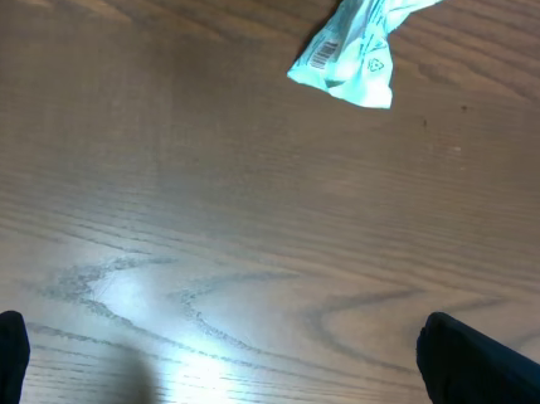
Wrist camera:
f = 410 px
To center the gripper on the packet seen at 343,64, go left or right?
Right.

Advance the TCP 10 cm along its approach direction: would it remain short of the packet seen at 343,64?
yes

